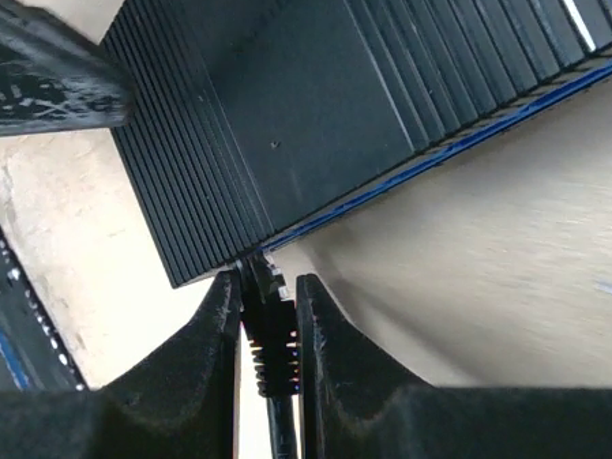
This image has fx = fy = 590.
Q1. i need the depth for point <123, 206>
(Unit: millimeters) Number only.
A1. 216

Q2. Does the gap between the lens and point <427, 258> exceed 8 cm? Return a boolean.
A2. true

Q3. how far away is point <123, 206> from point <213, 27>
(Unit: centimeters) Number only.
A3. 11.7

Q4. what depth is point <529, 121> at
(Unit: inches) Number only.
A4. 4.5

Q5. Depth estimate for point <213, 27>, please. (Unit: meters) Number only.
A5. 0.115

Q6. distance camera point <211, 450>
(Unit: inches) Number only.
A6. 2.4

